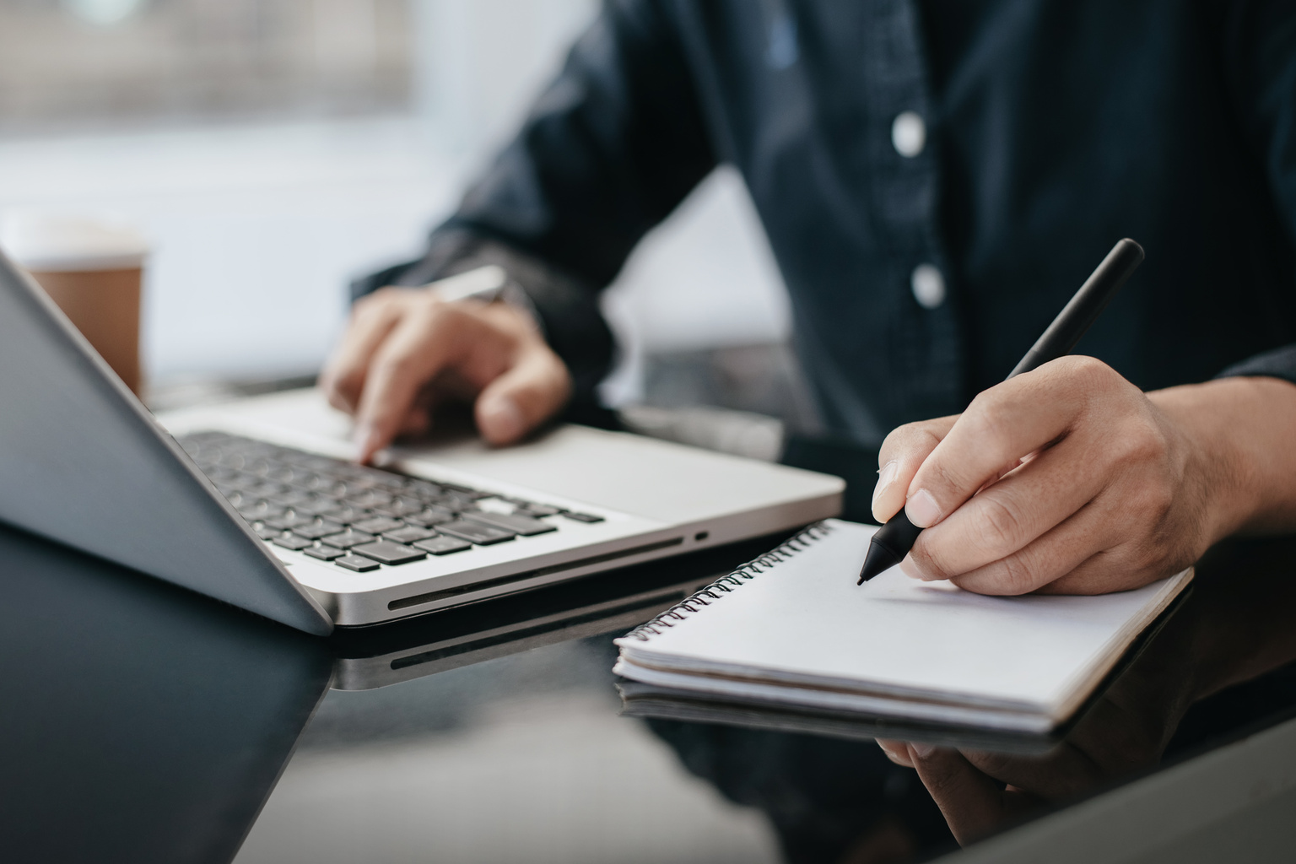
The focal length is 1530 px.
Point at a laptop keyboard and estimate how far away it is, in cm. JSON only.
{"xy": [360, 505], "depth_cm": 59.6}
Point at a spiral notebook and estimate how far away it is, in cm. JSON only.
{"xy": [887, 640], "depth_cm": 44.9}
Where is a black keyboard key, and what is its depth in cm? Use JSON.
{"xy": [514, 524], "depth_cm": 55.7}
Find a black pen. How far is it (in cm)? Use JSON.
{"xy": [1036, 358], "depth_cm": 54.7}
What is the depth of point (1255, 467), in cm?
56.2
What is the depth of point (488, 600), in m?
0.529
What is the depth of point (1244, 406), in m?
0.585
